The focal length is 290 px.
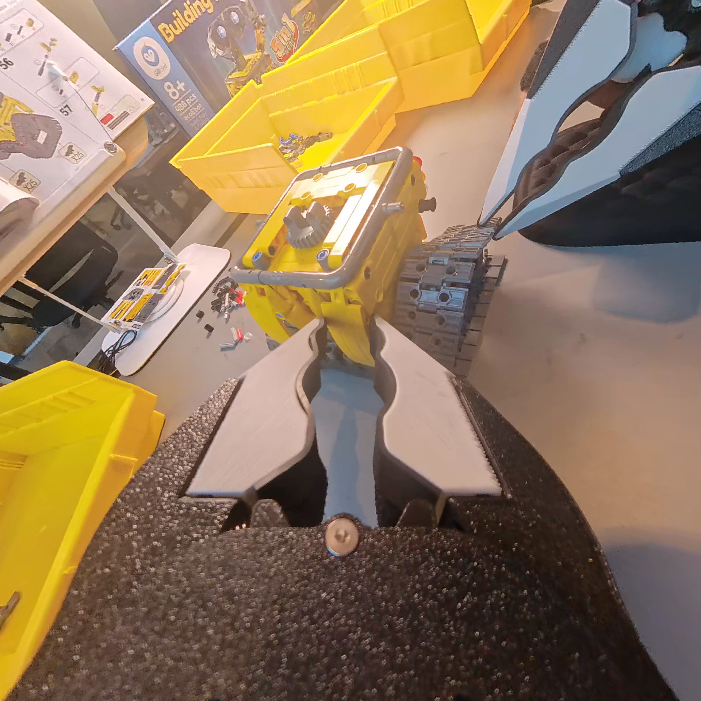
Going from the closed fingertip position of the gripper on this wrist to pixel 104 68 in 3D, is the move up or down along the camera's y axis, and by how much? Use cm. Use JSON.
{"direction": "up", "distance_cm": 30.9}

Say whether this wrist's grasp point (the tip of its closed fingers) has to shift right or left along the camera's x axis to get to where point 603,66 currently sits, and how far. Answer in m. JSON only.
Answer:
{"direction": "right", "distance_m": 0.120}

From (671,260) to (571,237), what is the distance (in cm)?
5.5

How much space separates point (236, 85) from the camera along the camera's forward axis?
1.682 feet

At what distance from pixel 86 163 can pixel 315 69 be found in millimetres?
326

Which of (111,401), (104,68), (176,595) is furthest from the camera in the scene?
(104,68)

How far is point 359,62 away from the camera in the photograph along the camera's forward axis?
0.381 m

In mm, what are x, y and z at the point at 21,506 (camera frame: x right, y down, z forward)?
(-381, 181, 341)

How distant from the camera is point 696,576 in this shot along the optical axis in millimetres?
119

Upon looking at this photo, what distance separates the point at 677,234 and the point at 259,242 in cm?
25.2

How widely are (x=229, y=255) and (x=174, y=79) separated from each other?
1.030ft

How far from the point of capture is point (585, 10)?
5.31 inches

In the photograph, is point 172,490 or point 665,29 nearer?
point 172,490

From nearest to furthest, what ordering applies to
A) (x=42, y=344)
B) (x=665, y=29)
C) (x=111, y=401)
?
(x=665, y=29) → (x=111, y=401) → (x=42, y=344)

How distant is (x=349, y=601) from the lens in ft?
0.146

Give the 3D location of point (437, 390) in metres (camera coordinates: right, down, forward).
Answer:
(0.027, 0.012, 0.091)

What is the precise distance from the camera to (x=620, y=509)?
0.450 ft

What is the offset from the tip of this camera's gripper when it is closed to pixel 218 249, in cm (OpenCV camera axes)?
(-20.8, -14.4, 31.0)

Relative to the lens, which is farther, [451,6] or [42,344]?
[42,344]

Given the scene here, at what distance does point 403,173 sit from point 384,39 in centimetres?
34.7

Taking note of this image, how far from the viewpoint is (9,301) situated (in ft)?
5.185

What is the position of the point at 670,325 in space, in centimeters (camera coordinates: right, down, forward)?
(17.9, -1.4, 16.4)

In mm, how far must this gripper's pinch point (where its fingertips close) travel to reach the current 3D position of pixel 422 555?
115

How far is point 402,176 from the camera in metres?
0.151

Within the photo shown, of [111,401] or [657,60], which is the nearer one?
[657,60]

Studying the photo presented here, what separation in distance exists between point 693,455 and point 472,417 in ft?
0.456

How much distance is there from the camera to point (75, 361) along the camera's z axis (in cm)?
49.1
